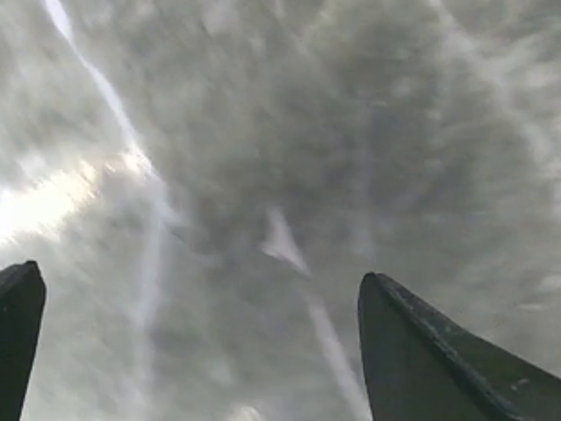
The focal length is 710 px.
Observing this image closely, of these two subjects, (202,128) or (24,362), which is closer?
(24,362)

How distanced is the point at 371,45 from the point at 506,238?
79 millimetres

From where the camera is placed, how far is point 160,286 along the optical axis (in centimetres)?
23.3

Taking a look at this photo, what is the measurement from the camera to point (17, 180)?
0.23m

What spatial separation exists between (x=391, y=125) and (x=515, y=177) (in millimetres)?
46

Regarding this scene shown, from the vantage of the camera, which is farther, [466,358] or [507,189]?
[507,189]

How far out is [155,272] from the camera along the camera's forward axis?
23.2 cm

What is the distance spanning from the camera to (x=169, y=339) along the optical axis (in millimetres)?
235

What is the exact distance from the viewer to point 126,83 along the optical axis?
0.23m

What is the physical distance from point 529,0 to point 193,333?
158 mm

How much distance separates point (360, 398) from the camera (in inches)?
9.59

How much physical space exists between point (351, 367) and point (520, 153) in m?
0.09

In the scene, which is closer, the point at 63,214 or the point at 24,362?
the point at 24,362

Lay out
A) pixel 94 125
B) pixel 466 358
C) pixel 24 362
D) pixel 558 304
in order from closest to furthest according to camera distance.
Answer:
pixel 466 358, pixel 24 362, pixel 94 125, pixel 558 304

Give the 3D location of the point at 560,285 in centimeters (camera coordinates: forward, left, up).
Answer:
(24.8, -9.5, -2.5)

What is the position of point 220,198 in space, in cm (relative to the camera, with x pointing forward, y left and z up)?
(23.3, 2.0, 0.4)

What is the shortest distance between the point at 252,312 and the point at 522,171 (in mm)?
102

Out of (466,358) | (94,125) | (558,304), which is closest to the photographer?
(466,358)

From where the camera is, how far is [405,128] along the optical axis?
0.24m

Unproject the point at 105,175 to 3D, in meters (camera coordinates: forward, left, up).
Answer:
(0.228, 0.058, 0.012)

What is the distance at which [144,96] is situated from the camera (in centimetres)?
22.7

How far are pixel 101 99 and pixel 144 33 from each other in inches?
1.01

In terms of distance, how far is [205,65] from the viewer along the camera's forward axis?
229mm
